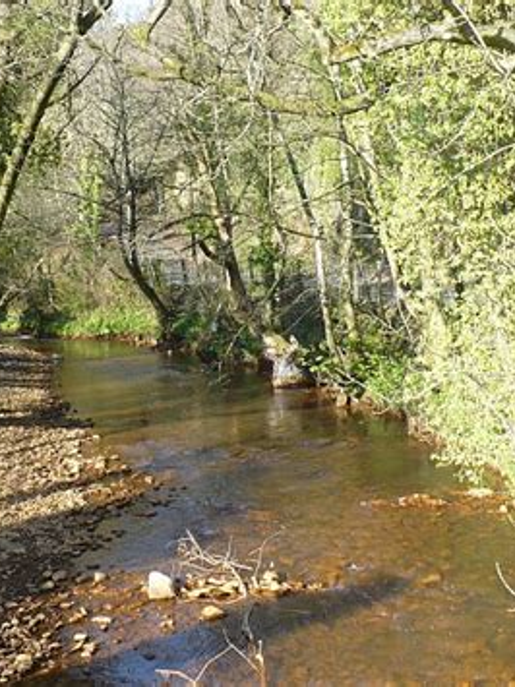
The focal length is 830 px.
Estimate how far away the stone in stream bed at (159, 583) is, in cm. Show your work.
Endpoints: (146, 586), (175, 586)
True size ≈ 29.5 cm
Apparent size = 175 − 146 = 29 px
Depth = focal length × true size ÷ apparent size = 830 × 29.5 ÷ 29 = 844.3 cm
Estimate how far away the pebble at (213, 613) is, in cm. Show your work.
Endpoints: (199, 613), (226, 613)
True size ≈ 25.3 cm
Apparent size = 226 − 199 = 27 px
Depth = focal length × true size ÷ apparent size = 830 × 25.3 ÷ 27 = 777.7 cm
